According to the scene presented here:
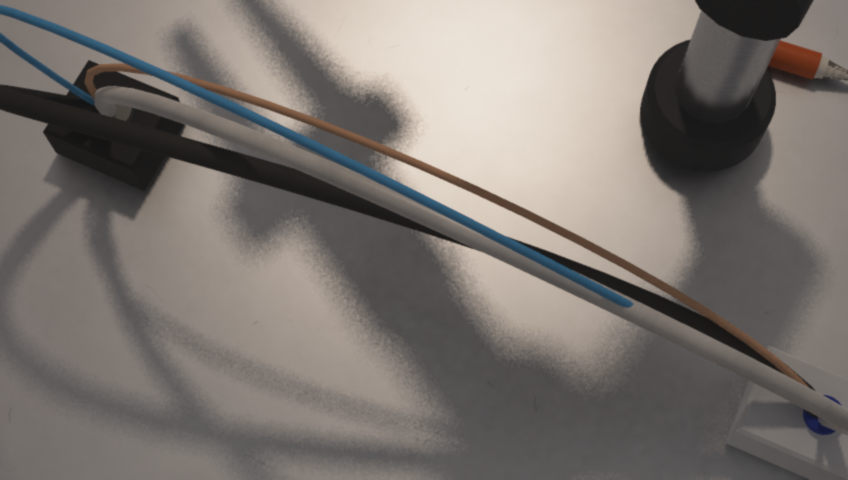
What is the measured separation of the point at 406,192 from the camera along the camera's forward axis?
49.8 cm

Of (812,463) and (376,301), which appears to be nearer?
(812,463)

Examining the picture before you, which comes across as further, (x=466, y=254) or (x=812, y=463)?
(x=466, y=254)

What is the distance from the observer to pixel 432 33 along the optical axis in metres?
0.786

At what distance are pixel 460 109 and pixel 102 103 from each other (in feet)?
0.700

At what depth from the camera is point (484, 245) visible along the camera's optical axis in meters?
0.535

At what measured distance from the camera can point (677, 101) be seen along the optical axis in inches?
28.64

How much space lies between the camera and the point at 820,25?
78.6cm

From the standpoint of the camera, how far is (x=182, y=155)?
0.594m

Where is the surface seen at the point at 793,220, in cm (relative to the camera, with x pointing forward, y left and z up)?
(73.7, -21.4, 1.1)

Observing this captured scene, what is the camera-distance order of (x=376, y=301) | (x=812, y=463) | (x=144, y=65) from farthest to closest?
(x=376, y=301) > (x=812, y=463) > (x=144, y=65)

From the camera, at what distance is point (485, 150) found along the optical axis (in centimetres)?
75.6

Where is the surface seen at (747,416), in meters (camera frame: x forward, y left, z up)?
(0.663, -0.169, -0.092)

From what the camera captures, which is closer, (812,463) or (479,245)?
(479,245)

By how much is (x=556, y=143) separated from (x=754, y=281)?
0.460ft

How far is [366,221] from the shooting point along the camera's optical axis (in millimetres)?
739

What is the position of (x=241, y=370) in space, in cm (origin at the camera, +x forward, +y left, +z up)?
(70.6, 10.1, -7.3)

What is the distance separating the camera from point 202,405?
27.52 inches

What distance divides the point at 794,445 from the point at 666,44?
26.2 centimetres

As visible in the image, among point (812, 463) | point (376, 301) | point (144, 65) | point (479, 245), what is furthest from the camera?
point (376, 301)

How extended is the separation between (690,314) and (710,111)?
0.459 ft

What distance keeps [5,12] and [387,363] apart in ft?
0.946

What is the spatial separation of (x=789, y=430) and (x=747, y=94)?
0.600 ft
